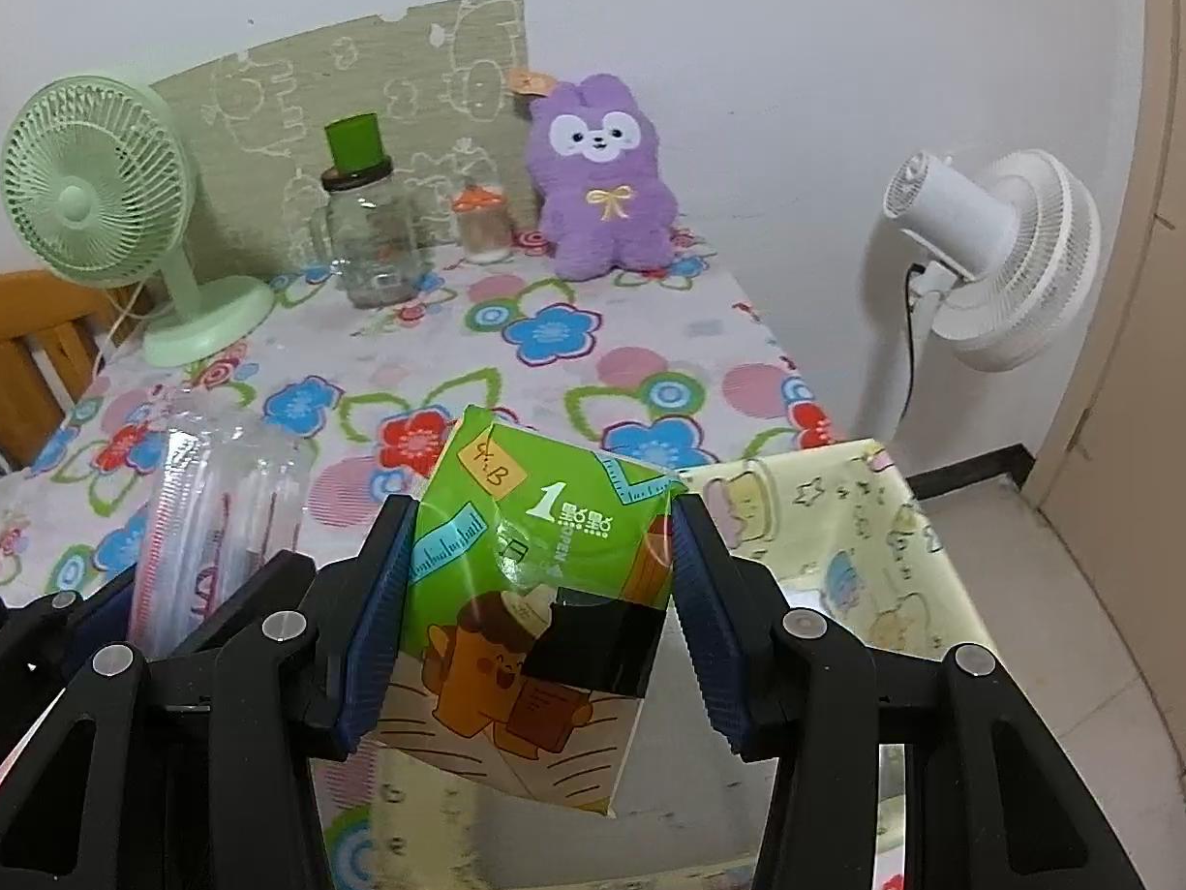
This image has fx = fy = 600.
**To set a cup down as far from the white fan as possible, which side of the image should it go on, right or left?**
left

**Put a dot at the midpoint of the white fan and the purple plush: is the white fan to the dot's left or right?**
right

